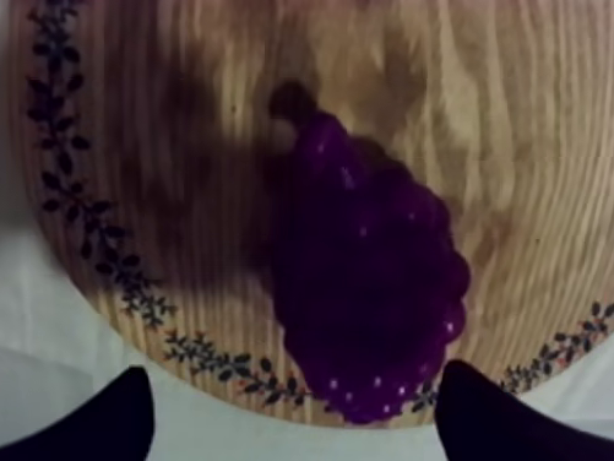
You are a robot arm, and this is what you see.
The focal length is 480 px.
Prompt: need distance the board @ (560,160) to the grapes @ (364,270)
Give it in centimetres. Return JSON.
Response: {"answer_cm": 10}

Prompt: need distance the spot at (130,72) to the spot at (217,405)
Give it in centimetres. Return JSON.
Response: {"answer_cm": 17}

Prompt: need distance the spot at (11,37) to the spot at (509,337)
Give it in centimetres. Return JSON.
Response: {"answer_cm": 27}

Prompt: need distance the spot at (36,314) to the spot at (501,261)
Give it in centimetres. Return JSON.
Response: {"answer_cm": 23}

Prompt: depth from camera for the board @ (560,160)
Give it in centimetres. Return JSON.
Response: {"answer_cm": 19}

